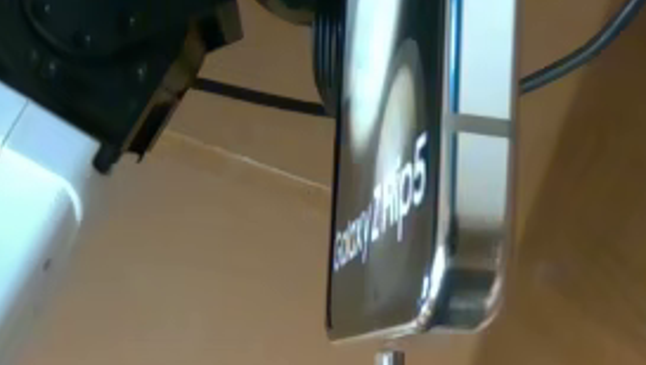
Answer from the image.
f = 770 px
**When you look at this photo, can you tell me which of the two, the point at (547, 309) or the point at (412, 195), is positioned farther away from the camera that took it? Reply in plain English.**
The point at (547, 309) is farther.

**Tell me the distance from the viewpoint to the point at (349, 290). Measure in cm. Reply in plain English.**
Depth: 11.2 cm.

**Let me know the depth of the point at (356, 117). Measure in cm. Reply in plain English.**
It's 11.5 cm away.

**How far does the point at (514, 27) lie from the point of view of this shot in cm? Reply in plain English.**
It's about 6.8 cm away.

